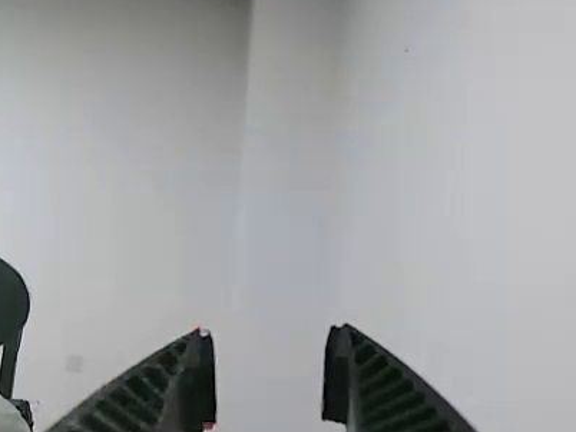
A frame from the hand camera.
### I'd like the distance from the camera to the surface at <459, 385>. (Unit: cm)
112.0 cm

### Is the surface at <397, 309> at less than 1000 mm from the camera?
no

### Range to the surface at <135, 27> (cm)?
243.3 cm

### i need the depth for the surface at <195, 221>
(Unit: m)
2.317 m

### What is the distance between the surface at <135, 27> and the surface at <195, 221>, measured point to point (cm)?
77.1 cm

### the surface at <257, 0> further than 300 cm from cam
no

